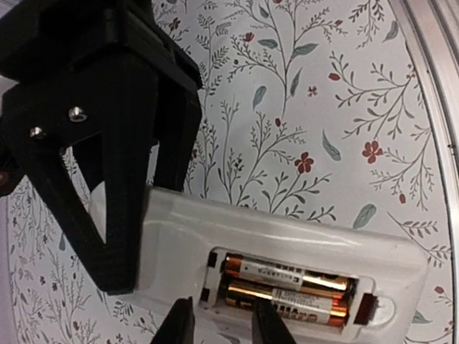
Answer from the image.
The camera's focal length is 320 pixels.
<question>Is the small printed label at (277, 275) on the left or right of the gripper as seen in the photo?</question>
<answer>right</answer>
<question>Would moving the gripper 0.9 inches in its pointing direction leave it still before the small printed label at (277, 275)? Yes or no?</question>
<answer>no</answer>
